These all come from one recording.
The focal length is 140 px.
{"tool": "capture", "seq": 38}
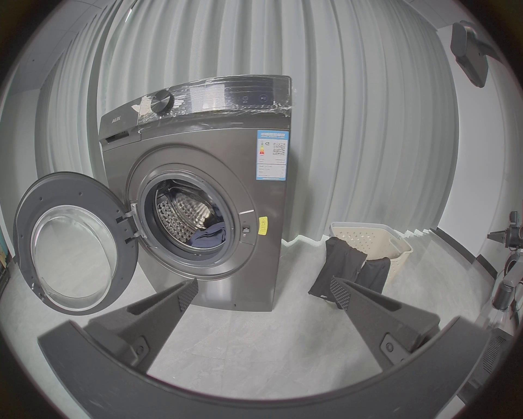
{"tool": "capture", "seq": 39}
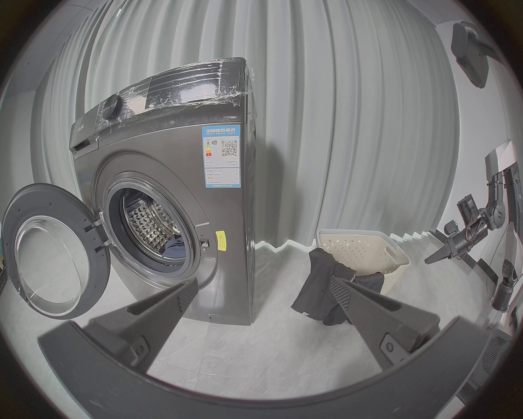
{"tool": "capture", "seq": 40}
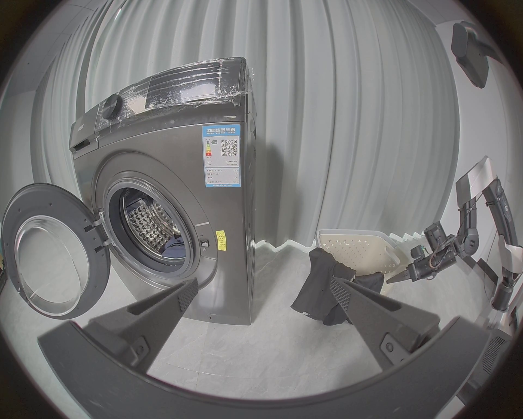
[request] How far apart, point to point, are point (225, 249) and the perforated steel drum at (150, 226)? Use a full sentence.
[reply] The vector from point (225, 249) to the perforated steel drum at (150, 226) has a length of 52.8 cm.
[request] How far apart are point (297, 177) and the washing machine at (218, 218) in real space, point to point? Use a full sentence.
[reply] The real-world distance between point (297, 177) and the washing machine at (218, 218) is approximately 72.6 cm.
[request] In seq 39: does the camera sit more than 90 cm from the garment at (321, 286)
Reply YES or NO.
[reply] NO.
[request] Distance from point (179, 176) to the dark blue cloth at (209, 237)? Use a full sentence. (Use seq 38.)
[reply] Between the dark blue cloth at (209, 237) and point (179, 176), the distance is 31.6 cm.
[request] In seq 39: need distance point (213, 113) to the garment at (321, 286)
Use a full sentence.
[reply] As the crow flies, point (213, 113) to the garment at (321, 286) is 53.9 cm.
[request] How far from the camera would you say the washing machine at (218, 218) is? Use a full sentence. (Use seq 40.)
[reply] In camera coordinates, the washing machine at (218, 218) has a depth of 28.6 cm.
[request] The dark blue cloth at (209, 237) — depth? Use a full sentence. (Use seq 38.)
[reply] In camera coordinates, the dark blue cloth at (209, 237) has a depth of 57.1 cm.
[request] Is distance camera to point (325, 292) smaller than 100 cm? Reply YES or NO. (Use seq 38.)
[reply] YES.
